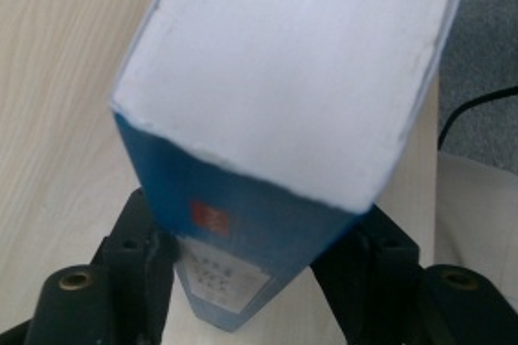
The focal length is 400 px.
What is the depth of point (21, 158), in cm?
30.8
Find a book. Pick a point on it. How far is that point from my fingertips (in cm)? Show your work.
Where the fingertips would meet: pixel (240, 213), depth ≈ 11.4 cm
Book: pixel (278, 72), depth ≈ 5.0 cm
Forward = object depth - fingertip depth = 5.0 - 11.4 = -6.4 cm
Right of the fingertips ≈ 0.0 cm
Down from the fingertips ≈ -2.2 cm
Straight-line distance = √(forward² + right² + down²) = √((-6.4)² + 0.0² + (-2.2)²) = 6.8 cm
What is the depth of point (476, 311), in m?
0.062
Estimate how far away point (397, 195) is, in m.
0.300
